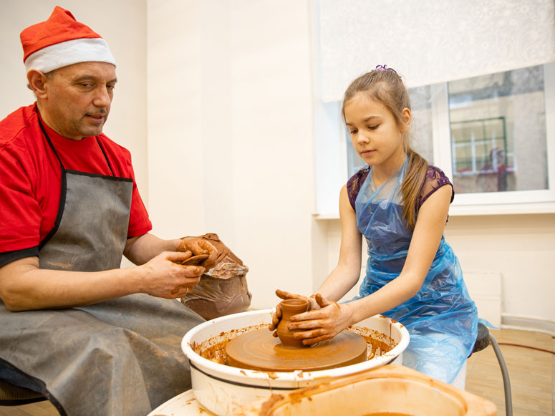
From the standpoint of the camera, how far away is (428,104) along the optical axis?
3.10m

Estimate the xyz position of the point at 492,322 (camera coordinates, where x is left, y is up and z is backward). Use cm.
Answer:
(-153, -82, -266)

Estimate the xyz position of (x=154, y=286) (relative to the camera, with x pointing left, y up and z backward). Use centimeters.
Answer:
(33, -21, -101)

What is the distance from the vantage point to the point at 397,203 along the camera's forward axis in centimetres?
122

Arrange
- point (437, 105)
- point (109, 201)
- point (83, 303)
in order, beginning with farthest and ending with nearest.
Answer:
1. point (437, 105)
2. point (109, 201)
3. point (83, 303)

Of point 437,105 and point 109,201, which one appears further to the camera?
point 437,105

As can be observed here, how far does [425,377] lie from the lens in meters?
0.70

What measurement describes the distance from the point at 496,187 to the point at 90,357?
9.80 ft

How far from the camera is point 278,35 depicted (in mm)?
3360

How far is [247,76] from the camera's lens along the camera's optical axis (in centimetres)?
354

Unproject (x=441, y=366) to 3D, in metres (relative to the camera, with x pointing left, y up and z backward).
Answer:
(-0.43, -0.41, -0.97)

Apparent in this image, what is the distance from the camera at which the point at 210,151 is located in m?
3.38

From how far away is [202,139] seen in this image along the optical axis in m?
3.28

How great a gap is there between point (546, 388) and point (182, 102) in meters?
3.20

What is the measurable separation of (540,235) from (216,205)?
2.53m

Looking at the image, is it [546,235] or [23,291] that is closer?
[23,291]

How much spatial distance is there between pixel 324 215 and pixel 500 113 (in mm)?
1577

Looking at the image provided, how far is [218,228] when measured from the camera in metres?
3.44

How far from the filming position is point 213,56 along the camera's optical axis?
3445mm

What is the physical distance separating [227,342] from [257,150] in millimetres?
2581

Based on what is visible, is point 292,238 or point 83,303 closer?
point 83,303

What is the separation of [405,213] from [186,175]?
249cm

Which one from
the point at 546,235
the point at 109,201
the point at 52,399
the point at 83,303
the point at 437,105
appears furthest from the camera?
the point at 437,105
